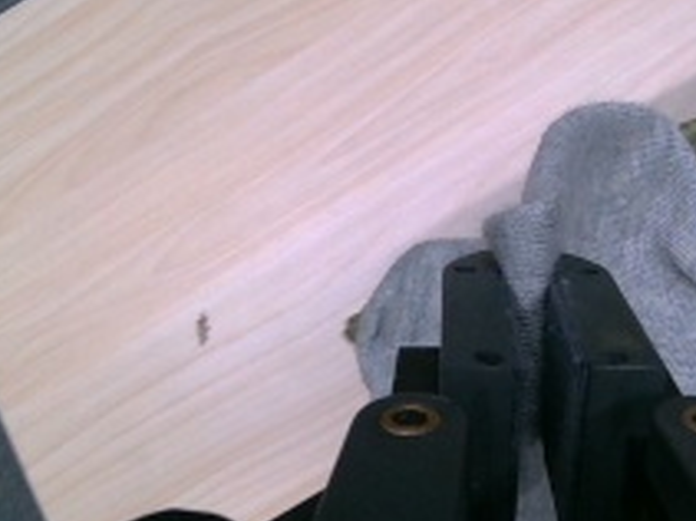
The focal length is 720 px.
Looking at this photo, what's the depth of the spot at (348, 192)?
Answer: 0.365 meters.
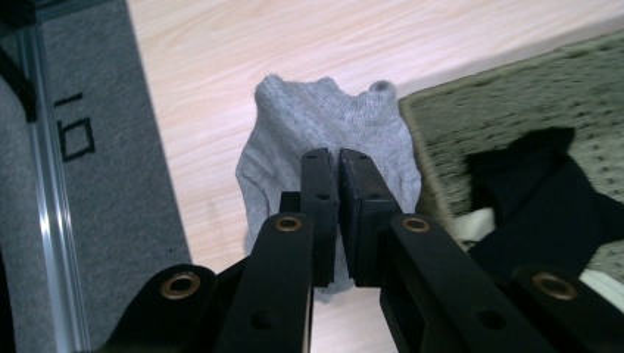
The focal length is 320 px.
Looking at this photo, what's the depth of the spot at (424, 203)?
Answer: 0.198 meters.
